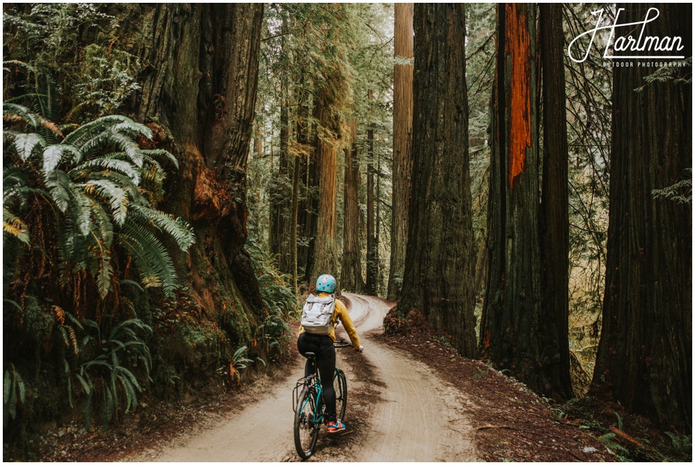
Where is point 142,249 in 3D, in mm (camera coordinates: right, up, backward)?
(-1962, -159, -3762)

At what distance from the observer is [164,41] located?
17.0ft

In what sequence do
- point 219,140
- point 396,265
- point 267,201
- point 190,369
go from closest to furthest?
point 190,369
point 219,140
point 267,201
point 396,265

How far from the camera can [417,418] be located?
15.0ft

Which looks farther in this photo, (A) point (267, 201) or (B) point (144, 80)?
(A) point (267, 201)

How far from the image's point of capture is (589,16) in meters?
8.29

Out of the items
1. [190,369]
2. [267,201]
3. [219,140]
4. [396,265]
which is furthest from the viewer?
[396,265]

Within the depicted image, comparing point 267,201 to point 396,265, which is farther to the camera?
point 396,265

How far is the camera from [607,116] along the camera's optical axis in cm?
880

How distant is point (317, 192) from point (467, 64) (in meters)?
6.36

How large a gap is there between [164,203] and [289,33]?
216 inches

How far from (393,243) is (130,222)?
43.2ft

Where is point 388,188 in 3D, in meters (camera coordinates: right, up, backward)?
(2.78, 3.00, -26.94)

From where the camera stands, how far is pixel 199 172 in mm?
5449

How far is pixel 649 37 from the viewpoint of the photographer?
5.31 m

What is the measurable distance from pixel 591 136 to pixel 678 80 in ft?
11.4

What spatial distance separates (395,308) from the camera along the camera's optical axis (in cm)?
845

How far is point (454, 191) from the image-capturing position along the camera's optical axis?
7.96 metres

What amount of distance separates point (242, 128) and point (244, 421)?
422 cm

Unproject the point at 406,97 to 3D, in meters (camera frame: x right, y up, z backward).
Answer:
(2.30, 5.29, -15.44)

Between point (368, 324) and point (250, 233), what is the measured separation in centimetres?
399

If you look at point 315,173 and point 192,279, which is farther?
point 315,173

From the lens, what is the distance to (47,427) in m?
3.21
